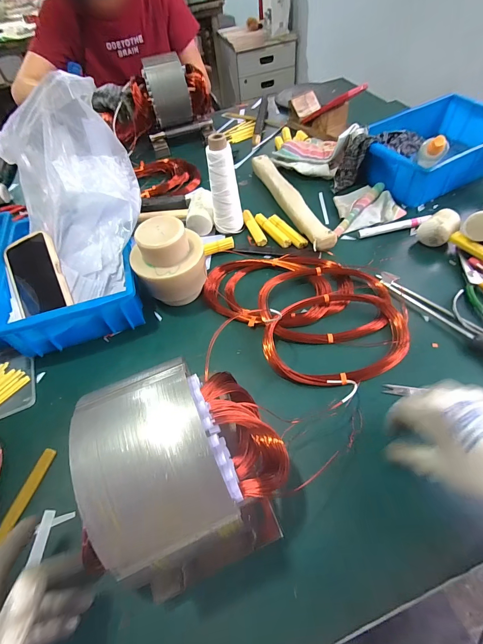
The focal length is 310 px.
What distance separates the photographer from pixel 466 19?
44.09 inches

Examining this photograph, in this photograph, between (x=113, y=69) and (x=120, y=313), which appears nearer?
(x=120, y=313)

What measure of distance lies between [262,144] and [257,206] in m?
0.265

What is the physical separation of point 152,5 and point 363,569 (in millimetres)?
1360

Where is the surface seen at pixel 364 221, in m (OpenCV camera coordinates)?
(0.237, -0.193, 0.589)

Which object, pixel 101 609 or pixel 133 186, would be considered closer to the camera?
pixel 101 609

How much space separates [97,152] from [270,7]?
2.230m

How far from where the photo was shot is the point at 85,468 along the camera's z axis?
0.196 metres

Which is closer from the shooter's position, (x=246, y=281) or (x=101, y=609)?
(x=101, y=609)

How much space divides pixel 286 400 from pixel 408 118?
75.9 centimetres

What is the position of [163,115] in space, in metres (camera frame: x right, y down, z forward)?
(-0.206, -0.546, 0.810)

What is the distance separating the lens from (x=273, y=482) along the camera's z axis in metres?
0.293

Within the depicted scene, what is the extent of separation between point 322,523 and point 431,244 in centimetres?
47.6

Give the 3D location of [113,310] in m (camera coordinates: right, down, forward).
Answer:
(-0.187, -0.017, 0.449)

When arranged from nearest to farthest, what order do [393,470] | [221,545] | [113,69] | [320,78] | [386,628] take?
[221,545], [393,470], [386,628], [113,69], [320,78]

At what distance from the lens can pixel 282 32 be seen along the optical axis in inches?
78.23

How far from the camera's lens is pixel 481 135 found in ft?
2.238

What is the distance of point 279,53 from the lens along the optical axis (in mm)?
2060

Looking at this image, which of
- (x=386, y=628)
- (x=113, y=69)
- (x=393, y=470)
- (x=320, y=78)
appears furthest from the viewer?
(x=320, y=78)

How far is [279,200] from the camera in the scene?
646 mm

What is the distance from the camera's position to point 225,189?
0.550 meters

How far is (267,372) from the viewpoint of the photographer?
1.438 ft

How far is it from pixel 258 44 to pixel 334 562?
2877 mm
